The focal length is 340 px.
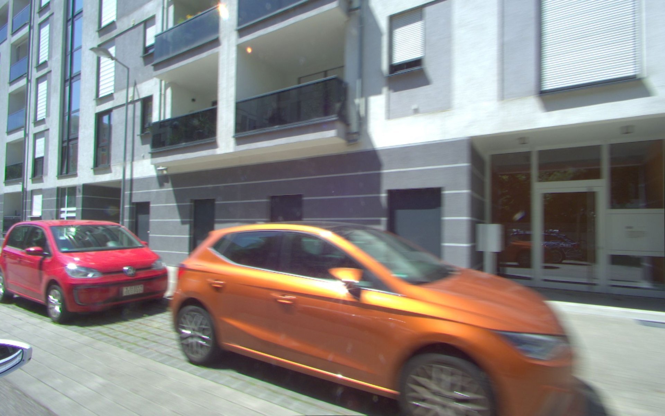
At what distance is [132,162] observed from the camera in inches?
508

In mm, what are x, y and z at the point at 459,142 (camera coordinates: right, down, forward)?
(2485, -1351, 6676)

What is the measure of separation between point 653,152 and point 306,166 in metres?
8.24

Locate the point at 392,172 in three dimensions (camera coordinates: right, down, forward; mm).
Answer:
(1282, -869, 7340)

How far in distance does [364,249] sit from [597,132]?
22.0 feet

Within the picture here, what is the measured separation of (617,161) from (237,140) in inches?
414

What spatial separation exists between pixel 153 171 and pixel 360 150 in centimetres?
824

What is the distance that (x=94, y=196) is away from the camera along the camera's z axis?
15240 mm

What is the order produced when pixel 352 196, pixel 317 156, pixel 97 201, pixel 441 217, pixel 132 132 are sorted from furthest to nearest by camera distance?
pixel 97 201
pixel 132 132
pixel 317 156
pixel 352 196
pixel 441 217

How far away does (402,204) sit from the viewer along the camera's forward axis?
7335mm

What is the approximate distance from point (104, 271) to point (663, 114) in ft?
28.9

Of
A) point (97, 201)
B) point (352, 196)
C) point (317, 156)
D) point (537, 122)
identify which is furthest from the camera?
point (97, 201)

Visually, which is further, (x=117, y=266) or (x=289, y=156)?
(x=289, y=156)

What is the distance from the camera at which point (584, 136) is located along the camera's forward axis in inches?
282

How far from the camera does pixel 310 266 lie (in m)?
4.66

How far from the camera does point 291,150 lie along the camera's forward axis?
8894 mm

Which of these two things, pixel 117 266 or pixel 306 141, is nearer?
pixel 117 266

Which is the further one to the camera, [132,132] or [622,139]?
[132,132]

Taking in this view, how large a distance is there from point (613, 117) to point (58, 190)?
67.8 feet

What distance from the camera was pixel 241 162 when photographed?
9.81 metres

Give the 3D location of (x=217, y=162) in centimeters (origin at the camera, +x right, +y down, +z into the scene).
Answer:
(-353, -153, 1038)

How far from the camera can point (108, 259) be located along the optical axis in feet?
17.6

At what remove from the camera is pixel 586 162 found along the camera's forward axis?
9809 millimetres
